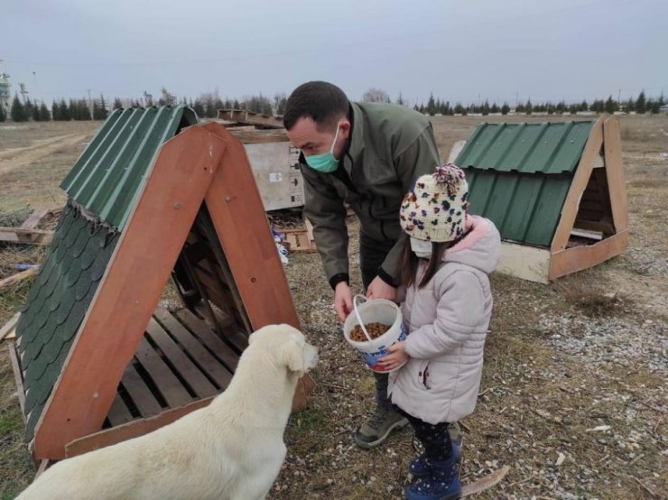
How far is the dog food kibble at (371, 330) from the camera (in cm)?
252.7
